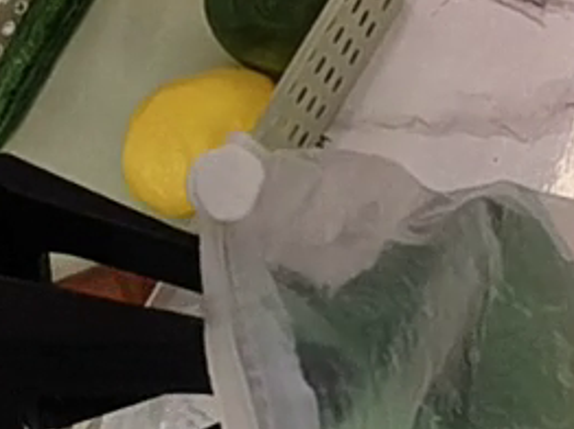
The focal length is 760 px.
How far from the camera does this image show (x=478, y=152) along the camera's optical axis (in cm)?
33.8

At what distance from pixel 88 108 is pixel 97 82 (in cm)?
1.5

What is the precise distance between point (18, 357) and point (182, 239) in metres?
0.057

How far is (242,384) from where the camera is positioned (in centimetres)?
12.4

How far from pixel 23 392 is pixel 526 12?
0.301 m

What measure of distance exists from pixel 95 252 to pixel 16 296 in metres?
0.039

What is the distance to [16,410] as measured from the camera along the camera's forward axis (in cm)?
11.2

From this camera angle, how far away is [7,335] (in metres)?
0.109

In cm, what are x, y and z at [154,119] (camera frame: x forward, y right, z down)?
(33.0, -5.8, -4.2)

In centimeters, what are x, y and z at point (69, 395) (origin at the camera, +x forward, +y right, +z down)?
(11.6, -3.5, 2.9)

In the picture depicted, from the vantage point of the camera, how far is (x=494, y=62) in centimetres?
34.1

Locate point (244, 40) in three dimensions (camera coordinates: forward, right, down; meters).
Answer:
(0.328, -0.018, -0.077)

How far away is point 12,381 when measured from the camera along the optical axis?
11.0 centimetres

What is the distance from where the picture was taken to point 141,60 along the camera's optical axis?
39.9cm

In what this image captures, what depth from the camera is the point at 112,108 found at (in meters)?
0.402

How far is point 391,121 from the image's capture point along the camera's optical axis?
35.4 cm
